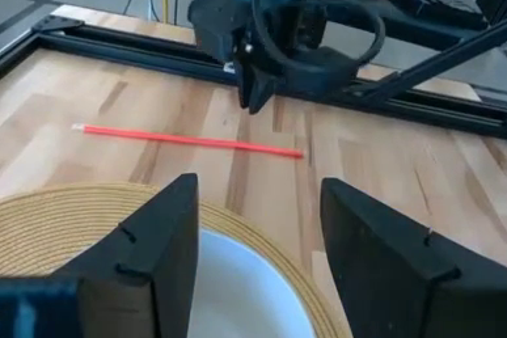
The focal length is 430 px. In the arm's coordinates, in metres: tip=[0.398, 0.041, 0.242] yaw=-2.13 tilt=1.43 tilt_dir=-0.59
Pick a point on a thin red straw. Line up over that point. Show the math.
Thin red straw: pixel (190, 140)
Going straight down, the gripper lands: below the image
Error right in the image ≈ -0.023 m
Error up in the image ≈ 0.341 m
Image right, in the arm's axes = (cos(yaw), sin(yaw)) = (cos(-2.13), sin(-2.13)) = (-0.531, -0.848)
Image up, in the arm's axes = (-sin(yaw), cos(yaw)) = (0.848, -0.531)
Move = error right · image right + error up · image up = -0.023 · (-0.531, -0.848) + 0.341 · (0.848, -0.531) = (0.301, -0.162) m
Target = tip + move = (0.398, 0.041) + (0.301, -0.162) = (0.699, -0.121) m
Distance to move = √(0.301² + (-0.162)²) = 0.342 m
Already lined up (within 0.02 m)? 0.342 ≥ 0.02, so no
